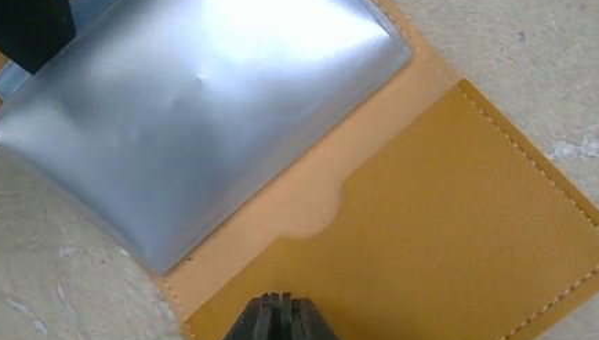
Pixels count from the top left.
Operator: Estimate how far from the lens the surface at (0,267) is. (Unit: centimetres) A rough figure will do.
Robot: 18 cm
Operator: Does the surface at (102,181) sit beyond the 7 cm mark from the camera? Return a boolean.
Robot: true
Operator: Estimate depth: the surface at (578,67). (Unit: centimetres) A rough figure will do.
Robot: 17 cm
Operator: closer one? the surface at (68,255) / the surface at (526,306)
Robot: the surface at (526,306)
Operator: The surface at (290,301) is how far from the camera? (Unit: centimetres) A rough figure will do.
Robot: 14 cm
